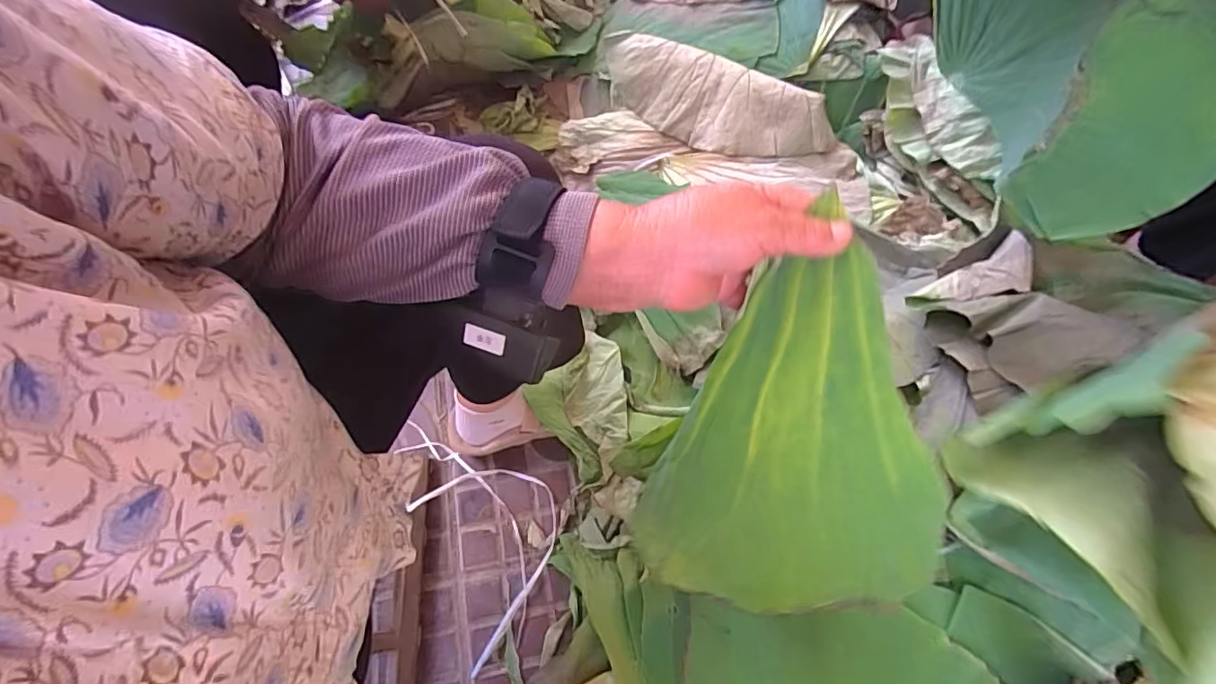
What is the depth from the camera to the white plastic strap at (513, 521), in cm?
67.2
